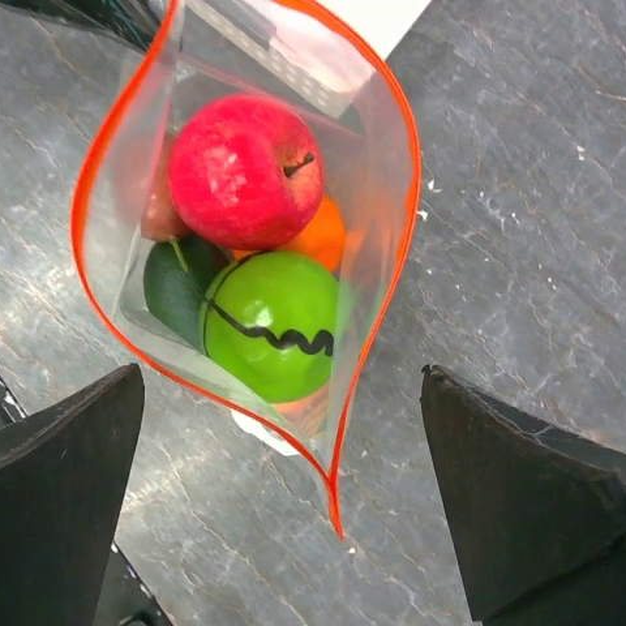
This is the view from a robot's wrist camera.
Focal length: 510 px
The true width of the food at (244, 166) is 7.8 cm.
